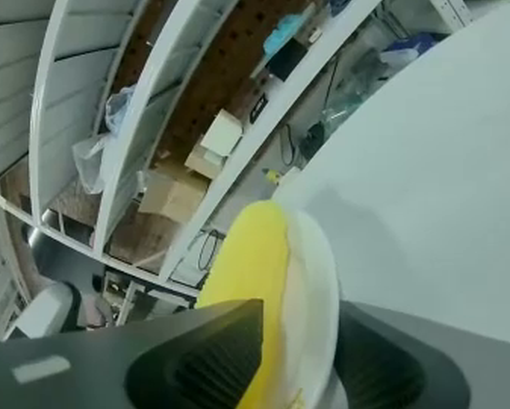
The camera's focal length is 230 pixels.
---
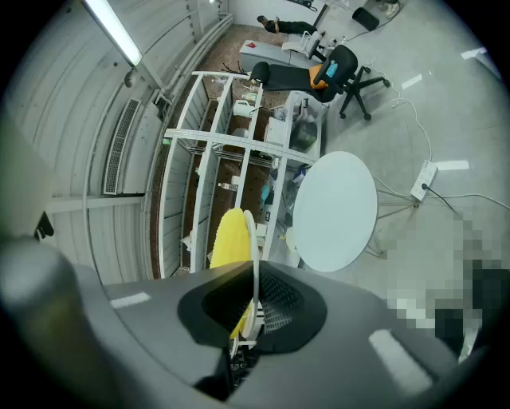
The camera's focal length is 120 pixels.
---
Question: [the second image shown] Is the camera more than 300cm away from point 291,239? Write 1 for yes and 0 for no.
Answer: 0

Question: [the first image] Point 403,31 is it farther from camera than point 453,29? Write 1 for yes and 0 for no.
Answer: 1

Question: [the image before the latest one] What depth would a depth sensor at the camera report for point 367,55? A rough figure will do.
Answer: approximately 94cm

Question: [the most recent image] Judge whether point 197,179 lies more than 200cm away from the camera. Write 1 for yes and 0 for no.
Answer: 0

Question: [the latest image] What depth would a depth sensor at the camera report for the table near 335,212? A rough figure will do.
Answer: approximately 41cm

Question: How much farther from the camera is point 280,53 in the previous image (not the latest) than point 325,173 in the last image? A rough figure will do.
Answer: 19cm

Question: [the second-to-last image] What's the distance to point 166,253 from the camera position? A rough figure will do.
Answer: approximately 148cm

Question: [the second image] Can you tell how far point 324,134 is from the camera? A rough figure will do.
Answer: approximately 142cm

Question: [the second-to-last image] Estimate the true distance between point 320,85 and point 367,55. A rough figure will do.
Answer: approximately 30cm

